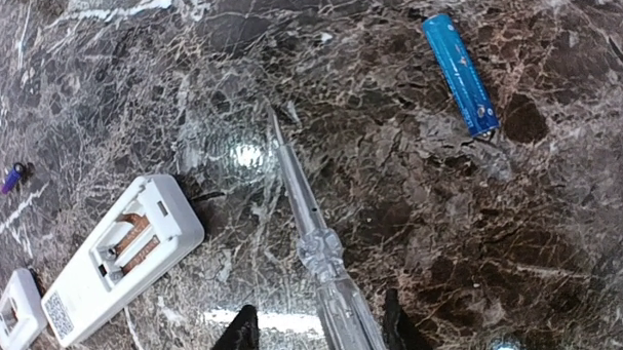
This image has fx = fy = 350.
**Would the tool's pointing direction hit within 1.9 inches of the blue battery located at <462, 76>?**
no

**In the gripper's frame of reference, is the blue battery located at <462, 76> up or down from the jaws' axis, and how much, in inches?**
up 2.4 inches

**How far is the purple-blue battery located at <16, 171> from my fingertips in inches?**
10.0 inches

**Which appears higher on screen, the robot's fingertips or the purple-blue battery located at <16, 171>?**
the purple-blue battery located at <16, 171>

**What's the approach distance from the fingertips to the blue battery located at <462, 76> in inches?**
1.7 inches

